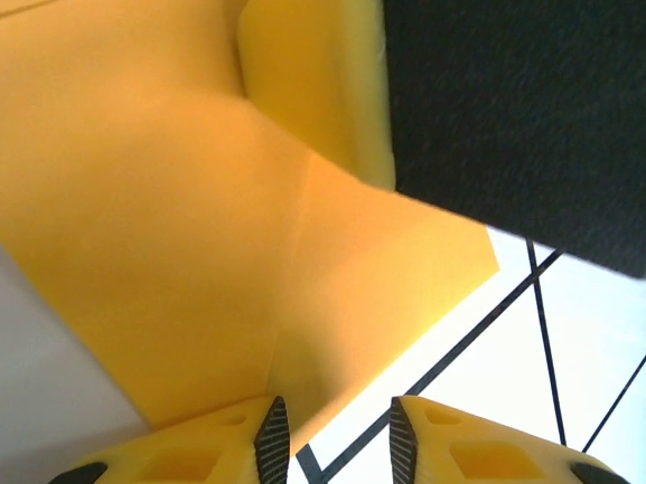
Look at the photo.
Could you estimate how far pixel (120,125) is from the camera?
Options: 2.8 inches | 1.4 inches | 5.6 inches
2.8 inches
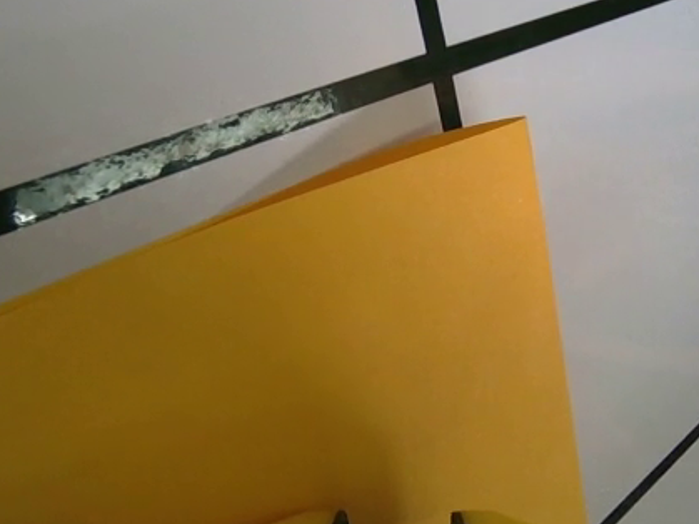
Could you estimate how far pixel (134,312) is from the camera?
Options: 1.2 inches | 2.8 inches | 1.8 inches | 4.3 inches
2.8 inches
